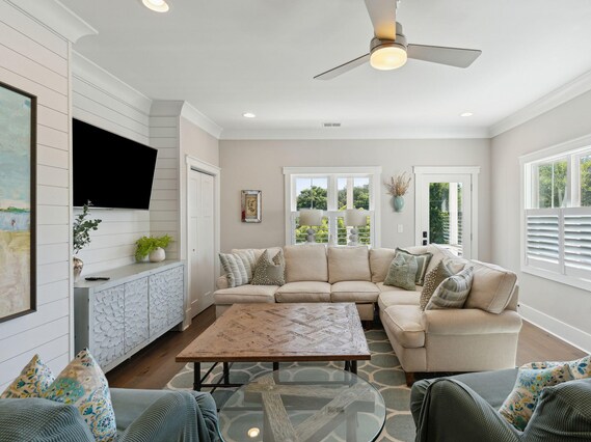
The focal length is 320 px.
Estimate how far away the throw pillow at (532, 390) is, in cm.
109.1
